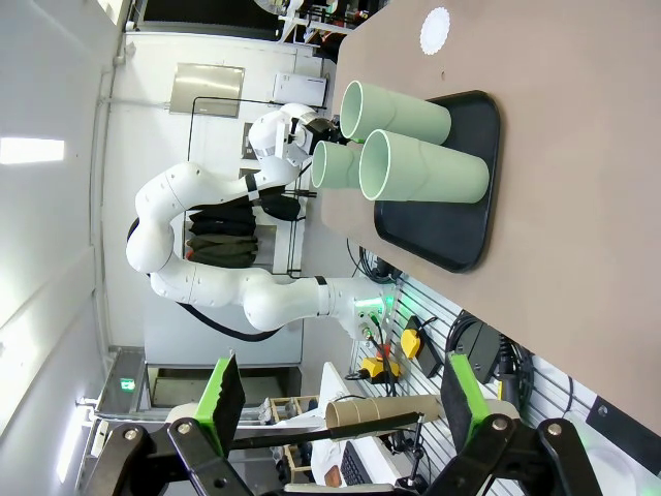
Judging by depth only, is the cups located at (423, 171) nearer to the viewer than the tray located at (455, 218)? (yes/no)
yes
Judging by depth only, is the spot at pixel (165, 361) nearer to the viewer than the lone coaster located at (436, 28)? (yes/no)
no
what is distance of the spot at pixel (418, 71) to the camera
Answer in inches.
24.8 in
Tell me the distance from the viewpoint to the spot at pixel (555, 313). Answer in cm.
36.1 cm
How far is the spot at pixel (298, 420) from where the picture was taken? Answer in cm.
104.6 cm
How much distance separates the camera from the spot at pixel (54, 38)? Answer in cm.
213.5 cm
